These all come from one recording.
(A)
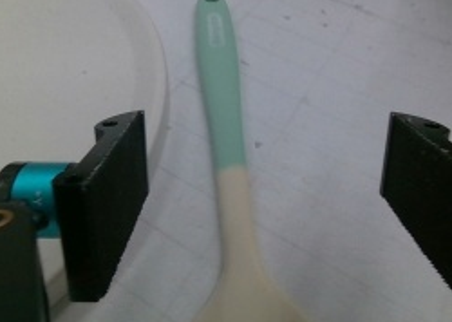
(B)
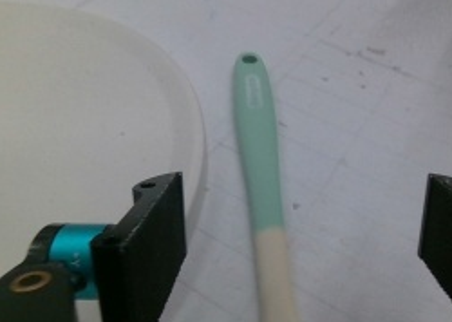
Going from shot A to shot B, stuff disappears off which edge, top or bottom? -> bottom
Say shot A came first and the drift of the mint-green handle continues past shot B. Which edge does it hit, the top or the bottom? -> the bottom
